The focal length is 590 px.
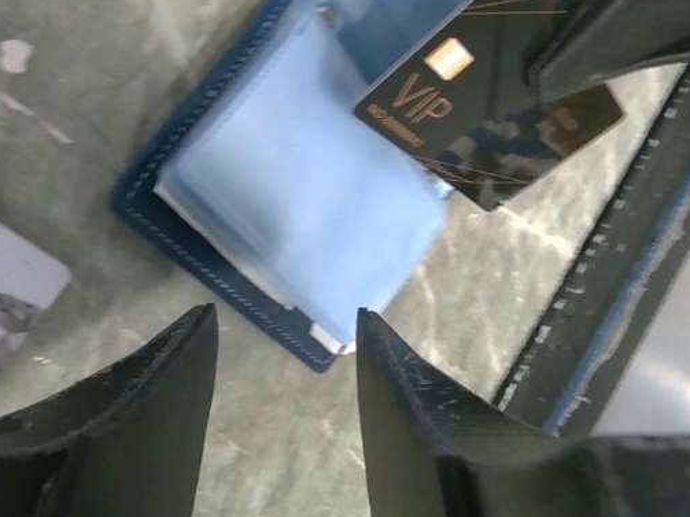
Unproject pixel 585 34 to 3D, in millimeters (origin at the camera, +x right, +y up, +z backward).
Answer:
(60, 56, -150)

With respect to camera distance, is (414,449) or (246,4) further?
(246,4)

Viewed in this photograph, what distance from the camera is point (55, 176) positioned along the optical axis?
0.444 feet

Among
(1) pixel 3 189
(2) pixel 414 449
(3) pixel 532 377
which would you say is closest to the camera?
(2) pixel 414 449

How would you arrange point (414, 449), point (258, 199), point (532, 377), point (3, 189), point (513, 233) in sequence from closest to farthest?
point (414, 449)
point (3, 189)
point (258, 199)
point (513, 233)
point (532, 377)

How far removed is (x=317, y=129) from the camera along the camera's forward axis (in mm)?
161

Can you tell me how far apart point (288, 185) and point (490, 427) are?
0.314 feet

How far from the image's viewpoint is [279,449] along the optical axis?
21.2 cm

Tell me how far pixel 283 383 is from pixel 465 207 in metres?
0.101

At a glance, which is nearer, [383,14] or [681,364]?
[383,14]

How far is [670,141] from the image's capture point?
0.345 meters

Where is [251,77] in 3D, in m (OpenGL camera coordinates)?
(-0.023, 0.045, -0.144)

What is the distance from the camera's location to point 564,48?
15.3cm

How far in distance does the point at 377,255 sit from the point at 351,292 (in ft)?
0.051

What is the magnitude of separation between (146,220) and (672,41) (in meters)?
0.147

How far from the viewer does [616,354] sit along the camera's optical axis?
1.223ft

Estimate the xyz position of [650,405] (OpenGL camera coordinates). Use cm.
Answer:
(22.6, -10.8, -45.1)

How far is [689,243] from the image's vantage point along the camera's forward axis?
39.8 centimetres

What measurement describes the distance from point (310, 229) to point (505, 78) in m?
0.067

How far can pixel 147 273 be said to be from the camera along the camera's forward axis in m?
0.158

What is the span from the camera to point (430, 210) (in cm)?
20.6

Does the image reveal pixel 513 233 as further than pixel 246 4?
Yes

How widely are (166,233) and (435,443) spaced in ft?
0.359
